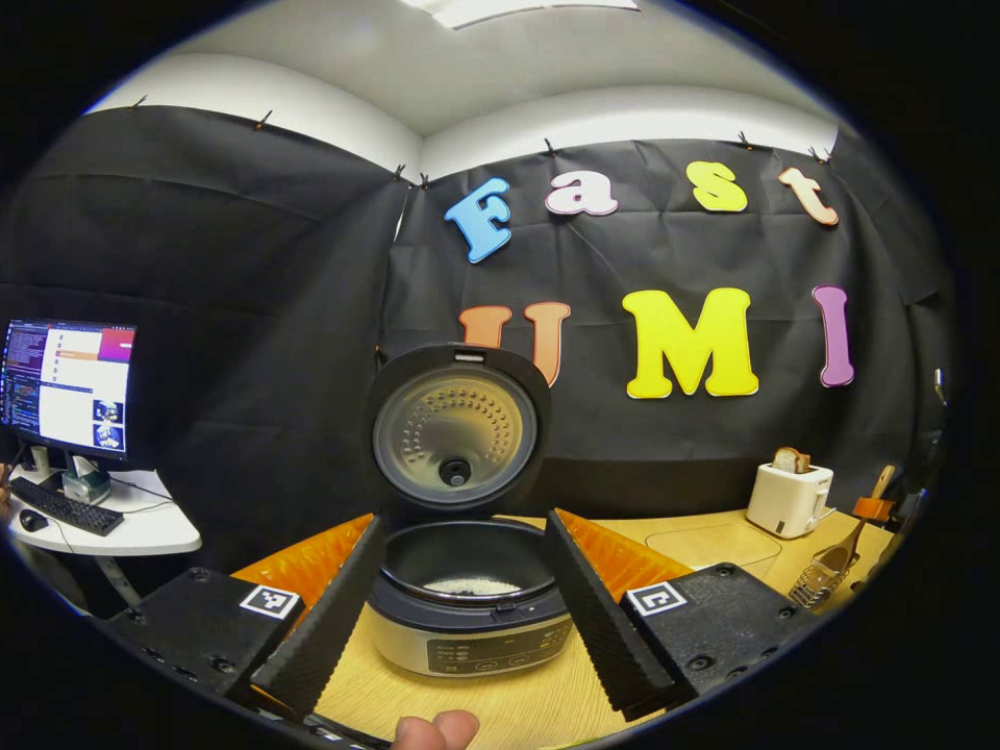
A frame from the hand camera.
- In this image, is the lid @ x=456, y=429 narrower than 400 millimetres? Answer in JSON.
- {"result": true}
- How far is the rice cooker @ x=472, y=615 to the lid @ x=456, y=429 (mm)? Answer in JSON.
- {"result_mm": 223}
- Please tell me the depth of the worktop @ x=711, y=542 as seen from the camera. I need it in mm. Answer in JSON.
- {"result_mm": 444}
